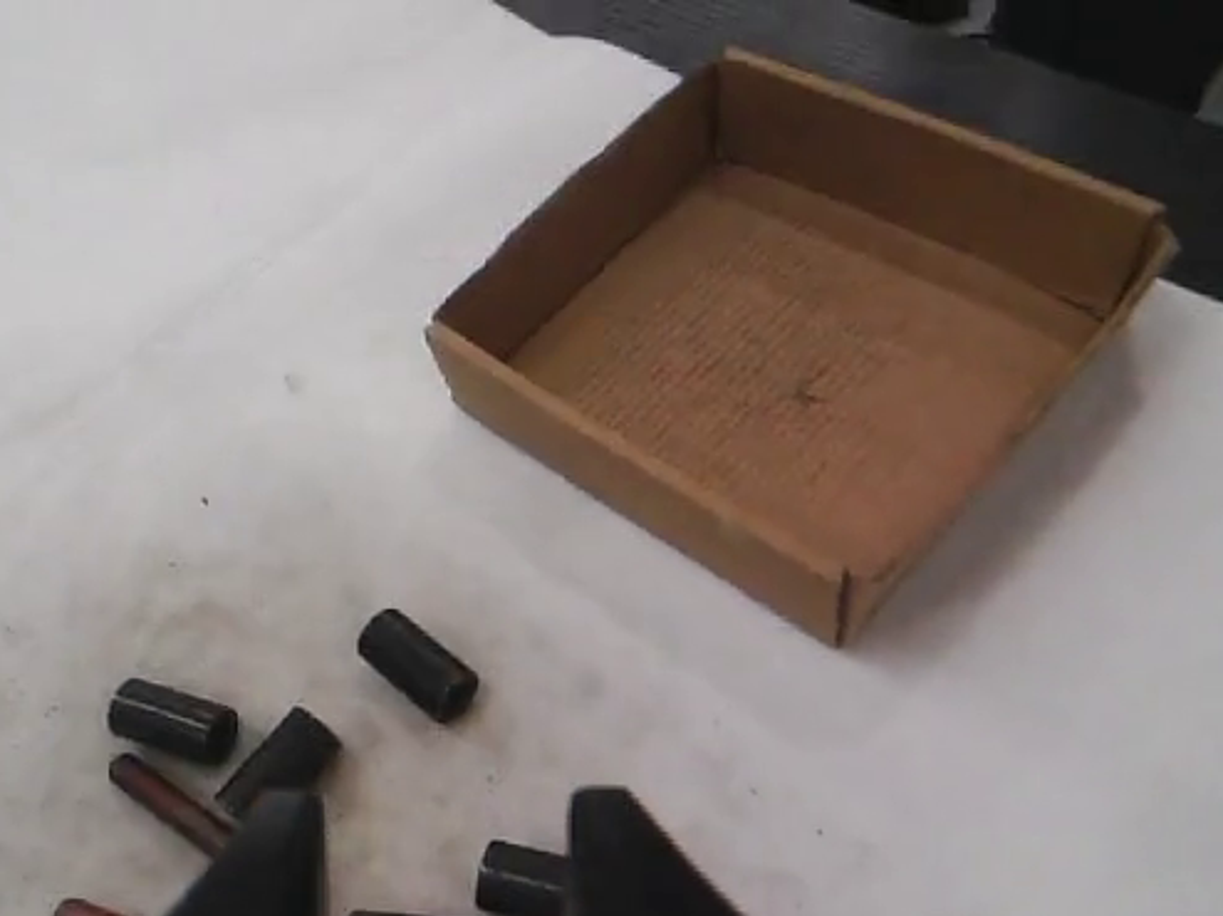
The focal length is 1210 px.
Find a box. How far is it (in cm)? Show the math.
Position in the image: (820, 347)
Opposite edges: (616, 508), (949, 122)
Size in the image = sqrt((949 - 616)^2 + (508 - 122)^2) = 510 px
True size: about 15.9 cm
Distance from the camera = focal length * true size / size in the image = 1210 * 15.9 / 510 = 37.7 cm
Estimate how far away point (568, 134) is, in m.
0.463
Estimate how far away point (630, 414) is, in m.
0.386
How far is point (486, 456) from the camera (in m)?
0.390
